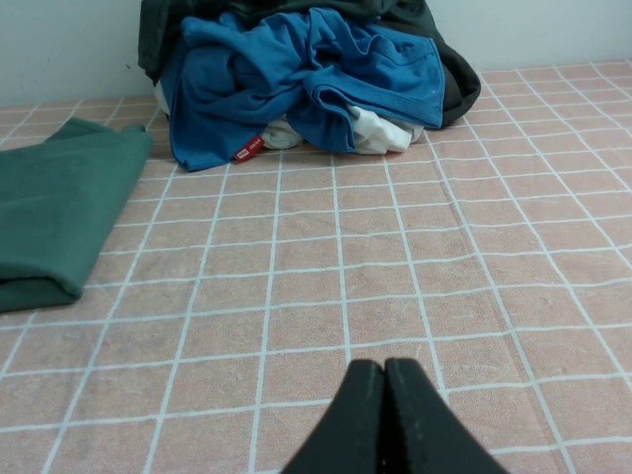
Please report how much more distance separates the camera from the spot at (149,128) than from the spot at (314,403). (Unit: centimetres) ~31.8 cm
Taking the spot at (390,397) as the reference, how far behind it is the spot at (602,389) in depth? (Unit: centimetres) ~18.4 cm
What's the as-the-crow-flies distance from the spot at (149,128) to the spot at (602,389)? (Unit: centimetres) ~48.4 cm
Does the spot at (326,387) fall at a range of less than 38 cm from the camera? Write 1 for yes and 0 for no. 1
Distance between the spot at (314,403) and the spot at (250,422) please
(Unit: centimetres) ~3.2 cm
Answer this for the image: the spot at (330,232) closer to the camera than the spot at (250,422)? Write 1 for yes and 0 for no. 0
